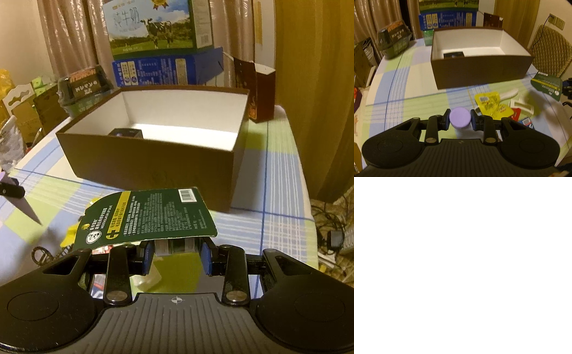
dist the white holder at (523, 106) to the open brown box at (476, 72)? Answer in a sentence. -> distance from the white holder at (523, 106) to the open brown box at (476, 72) is roughly 18.0 cm
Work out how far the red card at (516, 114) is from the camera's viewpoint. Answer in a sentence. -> The range from the camera to the red card at (516, 114) is 24.1 cm.
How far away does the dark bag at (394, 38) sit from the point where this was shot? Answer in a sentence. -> From the viewpoint of this photo, the dark bag at (394, 38) is 38.5 cm away.
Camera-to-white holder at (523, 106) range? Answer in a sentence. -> The white holder at (523, 106) sits 27.0 cm from the camera.
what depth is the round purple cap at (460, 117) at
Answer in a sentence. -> Relative to the camera, the round purple cap at (460, 117) sits at a depth of 11.5 cm.
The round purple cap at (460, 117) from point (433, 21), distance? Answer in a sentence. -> The Euclidean distance from the round purple cap at (460, 117) to point (433, 21) measures 47.9 cm.
